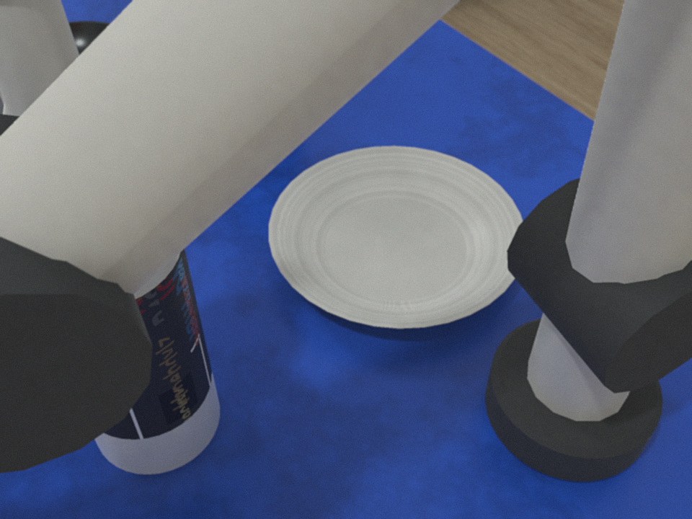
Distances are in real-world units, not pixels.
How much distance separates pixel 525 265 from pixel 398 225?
201mm

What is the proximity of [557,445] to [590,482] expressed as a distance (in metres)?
0.042

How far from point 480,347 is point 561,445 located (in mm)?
101

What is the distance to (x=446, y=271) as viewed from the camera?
1.794 ft

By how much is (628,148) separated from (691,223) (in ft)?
0.156

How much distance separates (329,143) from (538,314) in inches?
9.42

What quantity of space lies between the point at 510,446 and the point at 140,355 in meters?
0.287

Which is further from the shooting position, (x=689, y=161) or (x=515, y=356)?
(x=515, y=356)

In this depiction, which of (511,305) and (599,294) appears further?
(511,305)

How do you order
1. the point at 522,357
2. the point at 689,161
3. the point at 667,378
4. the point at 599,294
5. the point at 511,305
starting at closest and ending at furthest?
1. the point at 689,161
2. the point at 599,294
3. the point at 522,357
4. the point at 667,378
5. the point at 511,305

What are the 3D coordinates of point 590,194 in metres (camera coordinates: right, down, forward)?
(0.105, -0.028, 0.328)

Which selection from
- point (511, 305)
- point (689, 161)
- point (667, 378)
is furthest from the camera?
point (511, 305)

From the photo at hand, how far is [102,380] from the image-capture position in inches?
8.63

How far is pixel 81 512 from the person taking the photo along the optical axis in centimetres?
42.8

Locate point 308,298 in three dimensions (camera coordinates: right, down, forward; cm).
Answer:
(-2.5, 2.6, 50.3)

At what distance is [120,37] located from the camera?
190mm

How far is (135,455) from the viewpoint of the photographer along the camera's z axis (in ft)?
1.397

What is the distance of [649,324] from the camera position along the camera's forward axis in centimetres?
33.4

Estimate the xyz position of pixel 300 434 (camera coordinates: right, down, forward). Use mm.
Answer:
(-28, 106, 461)

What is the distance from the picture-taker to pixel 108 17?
0.795 metres

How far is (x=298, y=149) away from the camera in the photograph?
0.647 meters

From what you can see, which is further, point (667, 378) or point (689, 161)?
point (667, 378)

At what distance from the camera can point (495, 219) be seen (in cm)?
56.6
